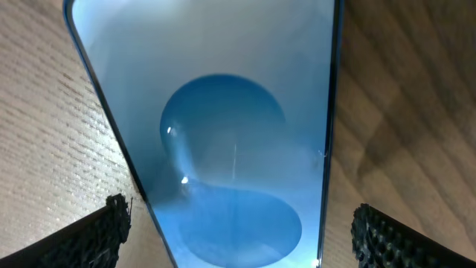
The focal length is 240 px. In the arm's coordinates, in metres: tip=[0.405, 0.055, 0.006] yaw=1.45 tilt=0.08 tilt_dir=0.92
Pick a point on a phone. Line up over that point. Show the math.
Phone: at (212, 70)
Spot straight below the gripper: (236, 205)
Gap right in the picture: about -0.007 m
Gap up in the picture: about 0.057 m
Picture right, in the arm's axes = (cos(yaw), sin(yaw)) = (cos(1.45), sin(1.45)) = (0.121, 0.993)
Picture up, in the arm's axes = (-sin(yaw), cos(yaw)) = (-0.993, 0.121)
Move = gap right * picture right + gap up * picture up = -0.007 * (0.121, 0.993) + 0.057 * (-0.993, 0.121) = (-0.057, 0.000) m
New position = tip + move = (0.405, 0.055) + (-0.057, 0.000) = (0.348, 0.055) m
Length of the move = sqrt((-0.057)^2 + 0.000^2) = 0.057 m
Lined up to begin with (within 0.02 m)? 0.057 >= 0.02, so no
